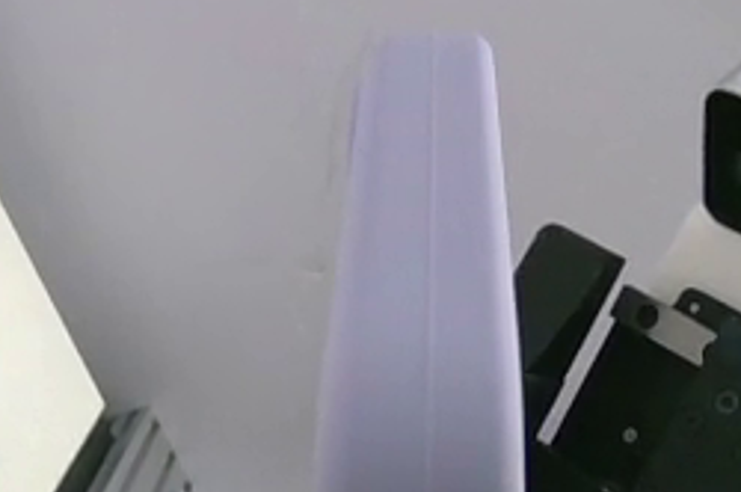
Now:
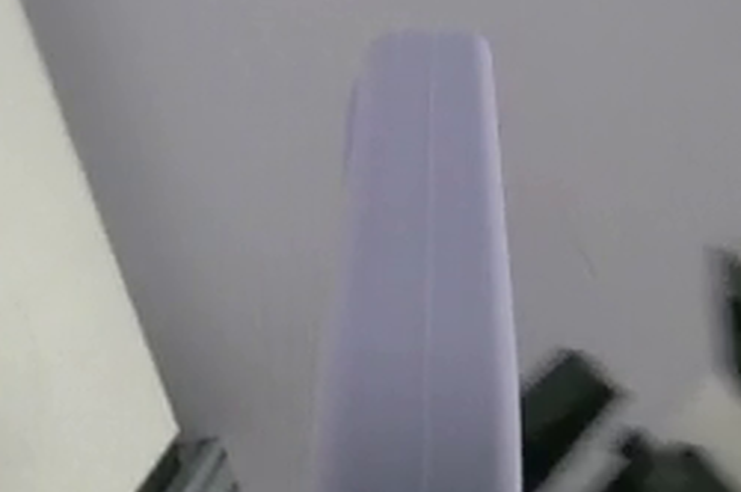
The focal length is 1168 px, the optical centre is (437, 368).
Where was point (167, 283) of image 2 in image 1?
[78, 257]
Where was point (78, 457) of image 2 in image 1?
[0, 446]
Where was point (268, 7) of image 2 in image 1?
out of view
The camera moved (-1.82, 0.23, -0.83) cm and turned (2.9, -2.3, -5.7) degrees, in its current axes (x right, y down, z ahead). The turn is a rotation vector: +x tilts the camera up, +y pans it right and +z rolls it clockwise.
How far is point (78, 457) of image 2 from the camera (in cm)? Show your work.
Same point in image 1: (0, 446)
Lens distortion: small
Corrected for the turn = (0, 446) rotated by (-2.9, 2.3, 5.7) degrees = (43, 463)
Shift in x = 43 - 78 = -35 px
Pixels from centre = 43 - 437 = -394 px
Depth = (focal length * move right - pixels from centre * move ahead) / shift = (1168 * (-1.82) - (-394) * (-0.83)) / (-35) = (-2125.76 - 327.02) / (-35) = -2452.78 / (-35) = 70.1 cm
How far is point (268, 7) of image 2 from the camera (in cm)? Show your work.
Same point in image 1: out of view, so can't triangulate
Estimated depth ~ 76.5 cm
